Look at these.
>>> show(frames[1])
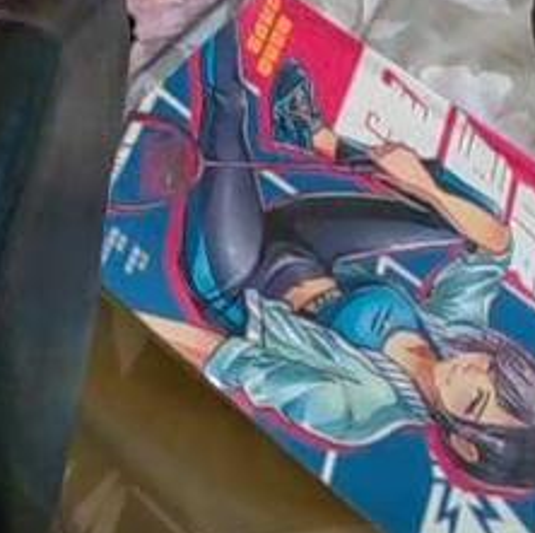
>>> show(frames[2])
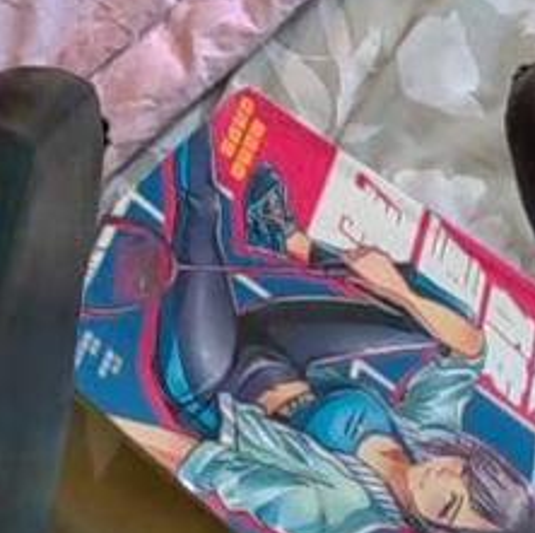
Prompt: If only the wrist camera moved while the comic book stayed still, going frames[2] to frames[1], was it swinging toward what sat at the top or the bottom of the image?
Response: the bottom

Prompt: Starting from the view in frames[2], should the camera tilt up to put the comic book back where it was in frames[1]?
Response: no

